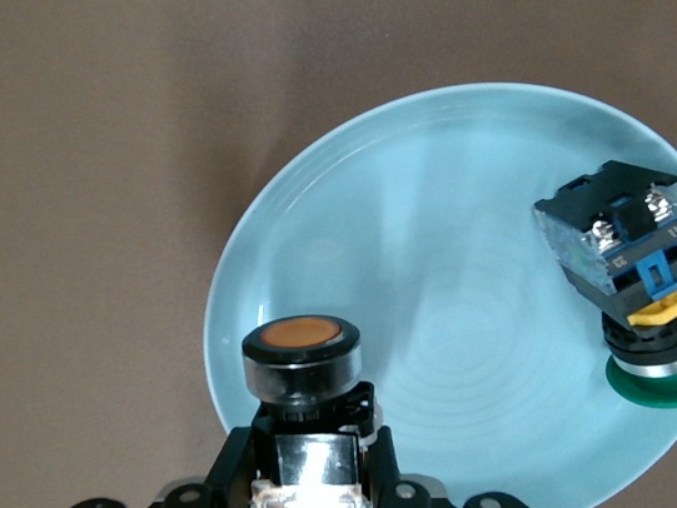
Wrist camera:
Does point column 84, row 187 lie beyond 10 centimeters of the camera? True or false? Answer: True
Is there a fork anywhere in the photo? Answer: No, there is no fork in view.
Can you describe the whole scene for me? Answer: A pale blue round plate sits on a plain brown surface. A switch-like part with a green cap, a dark body and blue and yellow details is at the right side of the plate, partly cut off by the photo's edge. At the bottom, black gripper fingers are around a part with an orange-topped round button.
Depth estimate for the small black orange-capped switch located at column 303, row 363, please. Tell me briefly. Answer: Roughly 13 centimeters.
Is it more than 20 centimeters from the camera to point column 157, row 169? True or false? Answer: False
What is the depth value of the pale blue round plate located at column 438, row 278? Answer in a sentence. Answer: Its depth is about 18 centimeters.
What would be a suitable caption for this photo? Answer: Two push-button switch parts seen with a pale blue plate on a brown surface.
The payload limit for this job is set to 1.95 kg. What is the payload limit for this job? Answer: 1.95 kg
